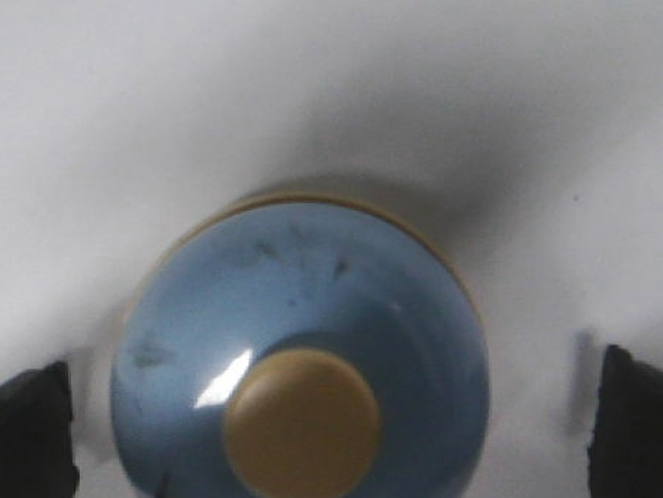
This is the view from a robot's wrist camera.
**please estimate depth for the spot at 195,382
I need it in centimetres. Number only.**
9.2

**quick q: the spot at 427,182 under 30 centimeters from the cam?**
Yep

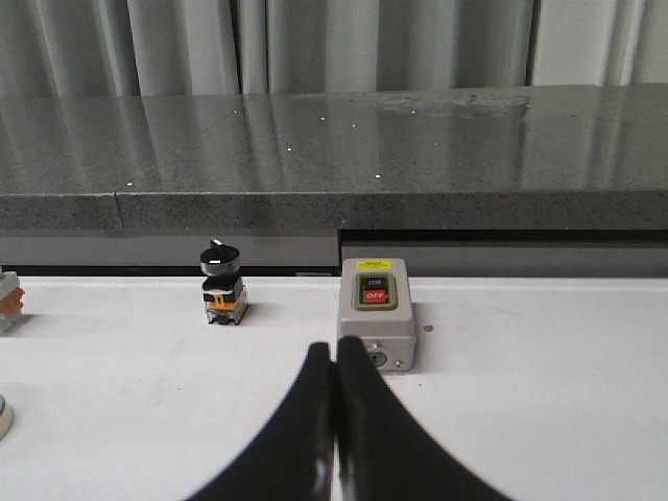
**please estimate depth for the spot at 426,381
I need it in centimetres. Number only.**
39.5

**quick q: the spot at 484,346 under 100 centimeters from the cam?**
Yep

